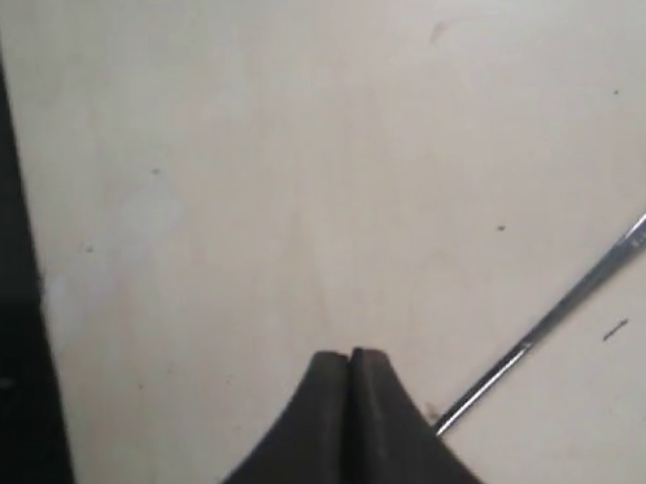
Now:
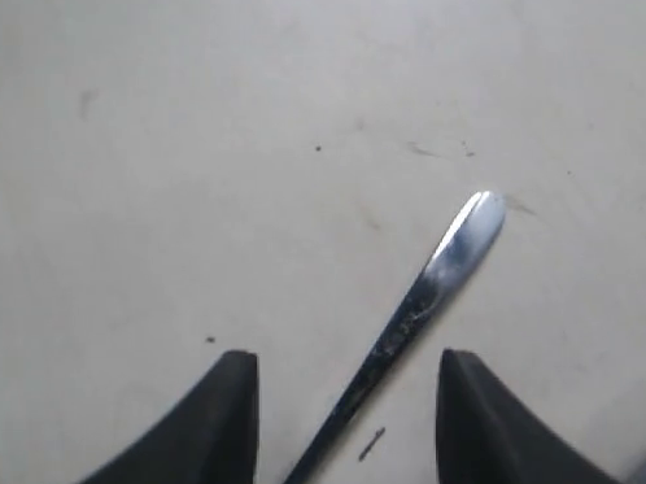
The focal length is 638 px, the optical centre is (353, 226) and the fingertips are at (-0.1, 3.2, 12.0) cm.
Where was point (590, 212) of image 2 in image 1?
out of view
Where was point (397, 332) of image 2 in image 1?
[643, 230]
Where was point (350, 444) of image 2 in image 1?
[593, 313]
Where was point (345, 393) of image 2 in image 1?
[594, 268]
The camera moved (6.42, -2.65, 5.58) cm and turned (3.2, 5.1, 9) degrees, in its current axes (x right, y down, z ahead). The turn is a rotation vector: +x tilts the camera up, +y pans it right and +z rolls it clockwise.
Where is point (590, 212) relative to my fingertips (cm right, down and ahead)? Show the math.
Match in image 1: out of view, so can't triangulate
Depth by eye ≈ 16.3 cm
Right of the camera = (x - centre x) * depth / focal length = (590 - 353) * 16.3 / 638 = 6.1 cm
Down from the camera = (y - centre y) * depth / focal length = (212 - 226) * 16.3 / 638 = -0.4 cm
Offset = (right, down, depth) - fingertips = (6.1, -0.4, 16.3) - (-0.1, 3.2, 12.0) = (6.2, -3.6, 4.3) cm
Between the fingers? no
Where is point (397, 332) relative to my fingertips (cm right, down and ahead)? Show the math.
Match in image 1: (643, 230)
Lens distortion: small
Without the rotation = (643, 230) rotated by (-3.2, -5.1, -9) degrees = (577, 225)
Shift in x = 577 - 397 = 180 px
Pixels from centre = 577 - 353 = 224 px
Depth = (focal length * move right - pixels from centre * move ahead) / shift = (638 * 6.42 - 224 * 5.58) / 180 = (4095.96 - 1249.92) / 180 = 2846.04 / 180 = 15.8 cm
Right of the camera = (x - centre x) * depth / focal length = (397 - 353) * 15.8 / 638 = 1.1 cm
Down from the camera = (y - centre y) * depth / focal length = (332 - 226) * 15.8 / 638 = 2.6 cm
Offset = (right, down, depth) - fingertips = (1.1, 2.6, 15.8) - (-0.1, 3.2, 12.0) = (1.2, -0.6, 3.8) cm
Between the fingers? no
